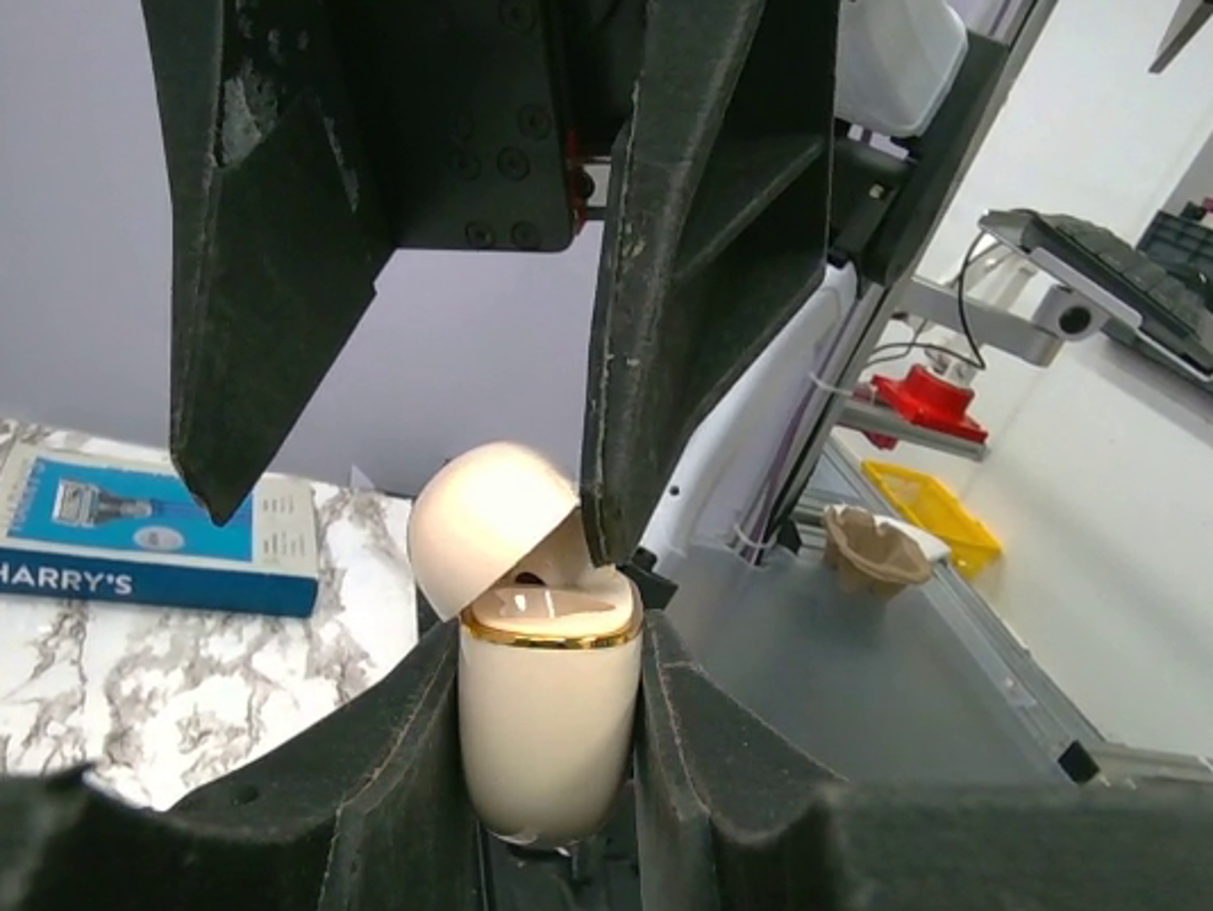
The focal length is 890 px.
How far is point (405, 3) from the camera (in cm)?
15.0
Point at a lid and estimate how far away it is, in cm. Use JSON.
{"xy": [500, 498], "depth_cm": 11.9}
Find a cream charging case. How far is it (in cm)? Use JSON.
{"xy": [550, 632], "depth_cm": 11.4}
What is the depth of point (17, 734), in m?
0.432
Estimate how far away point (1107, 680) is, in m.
2.355
